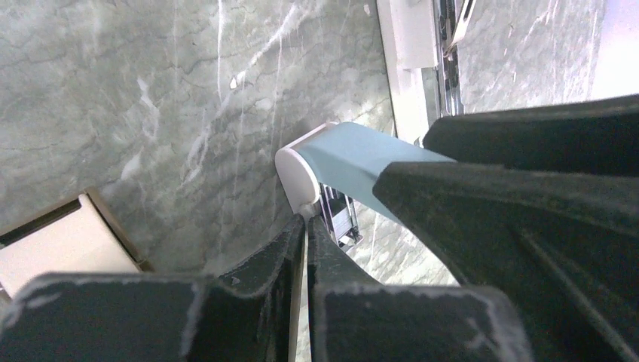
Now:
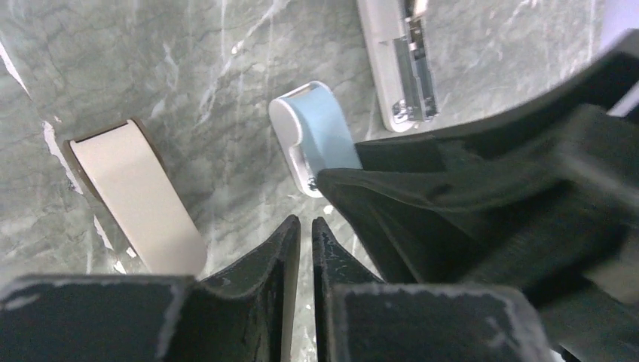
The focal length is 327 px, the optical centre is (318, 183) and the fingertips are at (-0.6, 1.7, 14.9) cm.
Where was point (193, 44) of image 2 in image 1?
[179, 78]
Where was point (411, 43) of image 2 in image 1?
[443, 72]
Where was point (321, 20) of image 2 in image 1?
[339, 42]
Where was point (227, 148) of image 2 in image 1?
[223, 208]
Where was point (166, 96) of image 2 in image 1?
[142, 150]
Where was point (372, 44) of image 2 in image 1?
[395, 71]
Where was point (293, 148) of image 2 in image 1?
[304, 205]
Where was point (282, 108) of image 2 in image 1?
[292, 158]
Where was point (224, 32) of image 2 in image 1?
[220, 61]
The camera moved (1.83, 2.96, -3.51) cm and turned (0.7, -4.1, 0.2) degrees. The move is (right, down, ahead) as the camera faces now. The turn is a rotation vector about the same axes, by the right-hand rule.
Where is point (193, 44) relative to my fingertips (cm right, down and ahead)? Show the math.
Match in image 1: (179, 78)
Lens distortion: small
Corrected for the turn = (179, 78) rotated by (-0.7, 4.1, -0.2) degrees = (206, 86)
Disparity in y = 86 - 44 = 42 px
Pixels from centre = 86 - 183 = -97 px
Depth = (focal length · move down - pixels from centre · move ahead) / disparity = (327 · 2.96 - (-97) · (-3.51)) / 42 = (967.92 - 340.47) / 42 = 627.45 / 42 = 14.9 cm
Right of the camera = (x - centre x) · depth / focal length = (193 - 318) · 14.9 / 327 = -5.7 cm
Down from the camera = (y - centre y) · depth / focal length = (44 - 183) · 14.9 / 327 = -6.3 cm
From the fingertips = (right, down, depth) - fingertips = (-5.7, -6.3, 14.9) - (-0.6, 1.7, 14.9) = (-5.1, -8.0, 0.0) cm
Would closing now pinch that exact spot? no
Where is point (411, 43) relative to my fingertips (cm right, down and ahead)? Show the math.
Match in image 1: (443, 72)
Lens distortion: small
Corrected for the turn = (443, 72) rotated by (-0.7, 4.1, -0.2) degrees = (470, 73)
Disparity in x = 470 - 411 = 59 px
Pixels from centre = 470 - 318 = 152 px
Depth = (focal length · move right - pixels from centre · move ahead) / disparity = (327 · 1.83 - 152 · (-3.51)) / 59 = (598.41 - (-533.52)) / 59 = 1131.93 / 59 = 19.2 cm
Right of the camera = (x - centre x) · depth / focal length = (411 - 318) · 19.2 / 327 = 5.5 cm
Down from the camera = (y - centre y) · depth / focal length = (43 - 183) · 19.2 / 327 = -8.2 cm
From the fingertips = (right, down, depth) - fingertips = (5.5, -8.2, 19.2) - (-0.6, 1.7, 14.9) = (6.1, -9.9, 4.3) cm
Would closing now pinch that exact spot? no
